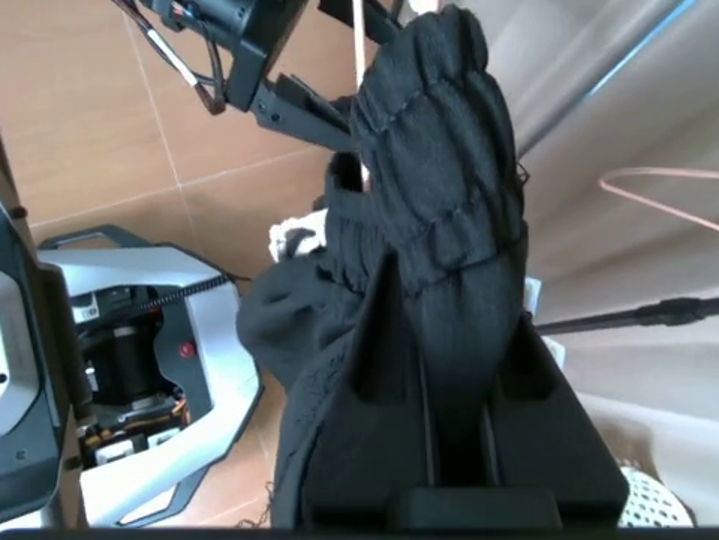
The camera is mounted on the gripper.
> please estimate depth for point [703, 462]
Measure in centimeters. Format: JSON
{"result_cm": 85.5}
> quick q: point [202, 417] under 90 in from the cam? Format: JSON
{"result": true}
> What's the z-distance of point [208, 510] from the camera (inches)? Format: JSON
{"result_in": 47.1}
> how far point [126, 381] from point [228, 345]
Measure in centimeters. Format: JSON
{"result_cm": 21.5}
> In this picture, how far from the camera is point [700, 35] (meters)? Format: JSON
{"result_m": 0.579}
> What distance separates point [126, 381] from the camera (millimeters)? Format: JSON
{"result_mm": 1016}
